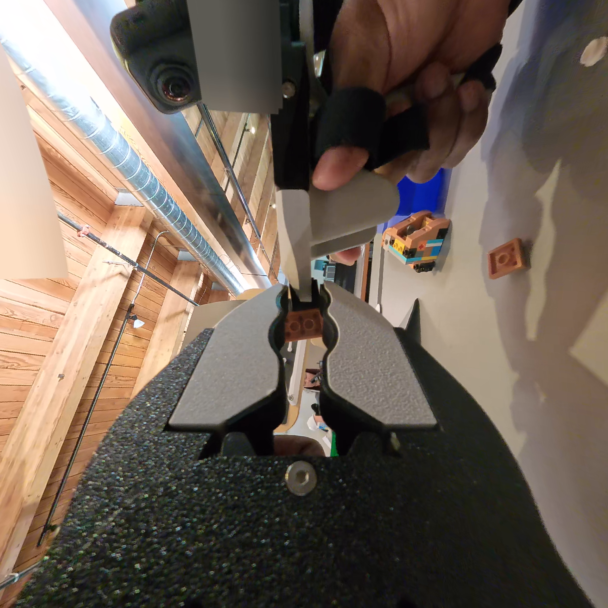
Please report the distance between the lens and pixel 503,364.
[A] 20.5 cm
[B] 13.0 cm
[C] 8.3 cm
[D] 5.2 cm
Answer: B
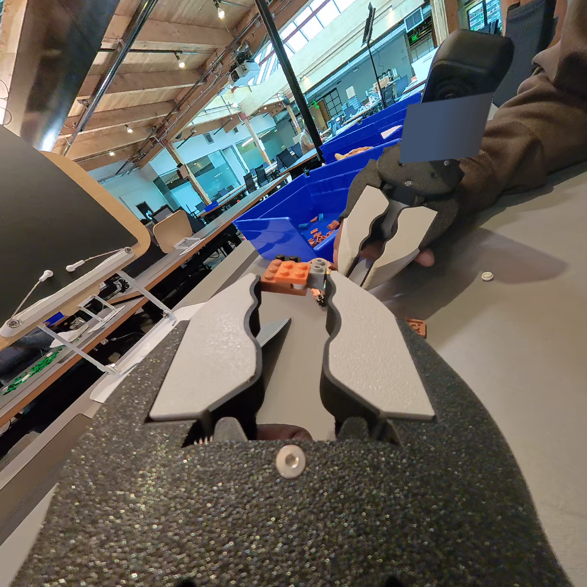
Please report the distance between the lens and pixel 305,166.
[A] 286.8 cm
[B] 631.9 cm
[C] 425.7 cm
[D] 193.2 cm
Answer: C
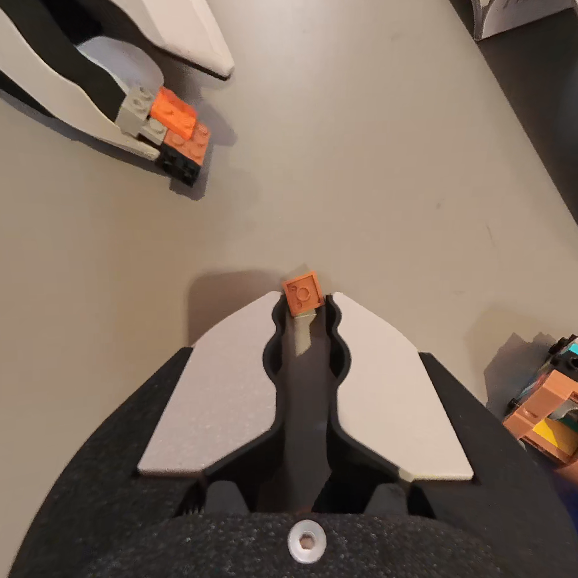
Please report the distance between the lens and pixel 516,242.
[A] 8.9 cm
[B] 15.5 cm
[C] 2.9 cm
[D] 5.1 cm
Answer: B
